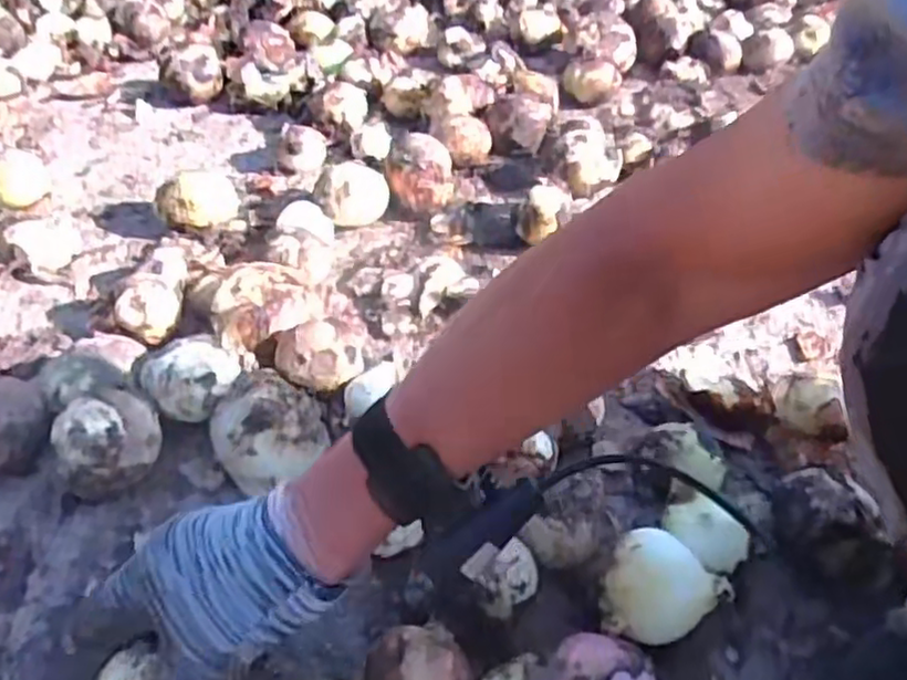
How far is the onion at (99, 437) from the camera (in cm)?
50.5
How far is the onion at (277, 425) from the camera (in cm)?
52.6
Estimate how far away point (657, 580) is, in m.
0.414
